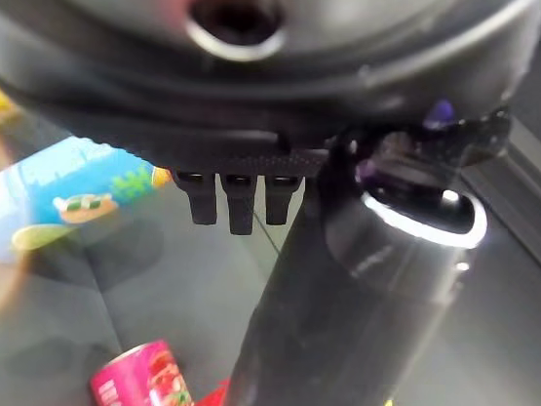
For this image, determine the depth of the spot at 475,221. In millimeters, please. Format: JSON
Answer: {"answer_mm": 52}
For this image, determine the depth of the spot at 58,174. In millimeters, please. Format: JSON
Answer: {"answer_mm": 219}
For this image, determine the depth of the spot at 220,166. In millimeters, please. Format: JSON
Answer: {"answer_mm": 72}
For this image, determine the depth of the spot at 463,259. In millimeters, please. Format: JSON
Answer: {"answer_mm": 51}
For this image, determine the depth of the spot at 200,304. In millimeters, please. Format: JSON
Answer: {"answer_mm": 328}
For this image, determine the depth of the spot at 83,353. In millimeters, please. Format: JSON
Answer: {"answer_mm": 243}
